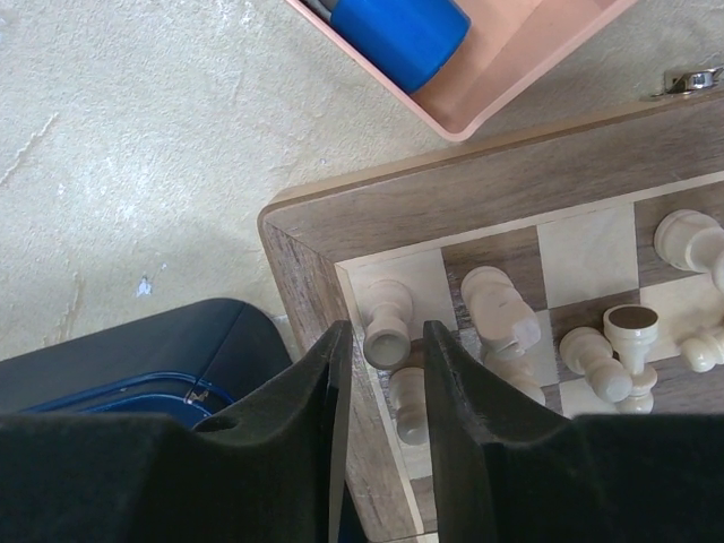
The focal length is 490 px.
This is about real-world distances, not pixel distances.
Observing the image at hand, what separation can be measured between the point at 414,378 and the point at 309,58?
108 millimetres

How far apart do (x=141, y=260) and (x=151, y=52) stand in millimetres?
72

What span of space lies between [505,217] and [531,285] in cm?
2.5

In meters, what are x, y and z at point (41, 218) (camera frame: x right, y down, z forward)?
(-0.114, -0.019, 0.182)

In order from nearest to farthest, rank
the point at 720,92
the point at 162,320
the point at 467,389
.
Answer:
the point at 467,389
the point at 720,92
the point at 162,320

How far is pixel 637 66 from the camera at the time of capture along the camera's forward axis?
0.15 meters

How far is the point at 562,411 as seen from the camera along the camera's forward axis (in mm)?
173

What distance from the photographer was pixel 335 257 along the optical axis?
15.6 centimetres

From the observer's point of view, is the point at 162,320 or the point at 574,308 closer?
the point at 574,308

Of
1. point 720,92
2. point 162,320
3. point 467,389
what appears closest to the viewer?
point 467,389

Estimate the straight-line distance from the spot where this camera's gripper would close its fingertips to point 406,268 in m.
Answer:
0.02

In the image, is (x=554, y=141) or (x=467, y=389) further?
(x=554, y=141)

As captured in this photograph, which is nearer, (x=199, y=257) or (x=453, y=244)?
(x=453, y=244)

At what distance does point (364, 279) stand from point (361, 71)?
6.7 cm

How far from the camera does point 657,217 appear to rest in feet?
0.48

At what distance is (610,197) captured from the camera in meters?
0.15

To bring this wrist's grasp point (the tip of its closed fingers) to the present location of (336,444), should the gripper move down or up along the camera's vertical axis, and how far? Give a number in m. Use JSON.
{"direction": "down", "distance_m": 0.020}

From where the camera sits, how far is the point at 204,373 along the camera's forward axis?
144mm

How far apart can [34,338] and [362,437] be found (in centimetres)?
13.5

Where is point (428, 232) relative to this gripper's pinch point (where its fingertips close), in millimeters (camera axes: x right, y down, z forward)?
(13, -30, 3)

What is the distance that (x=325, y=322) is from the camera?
164mm

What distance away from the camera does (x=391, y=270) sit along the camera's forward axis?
15.7 centimetres

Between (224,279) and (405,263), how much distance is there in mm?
73

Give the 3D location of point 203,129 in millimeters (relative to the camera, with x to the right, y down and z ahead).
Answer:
(-53, -47, 168)

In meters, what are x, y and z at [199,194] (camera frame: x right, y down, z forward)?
(-0.056, -0.027, 0.176)

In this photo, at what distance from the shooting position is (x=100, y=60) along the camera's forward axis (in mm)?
162

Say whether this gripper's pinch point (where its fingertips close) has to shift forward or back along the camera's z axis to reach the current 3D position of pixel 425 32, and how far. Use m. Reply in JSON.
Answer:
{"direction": "back", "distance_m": 0.021}
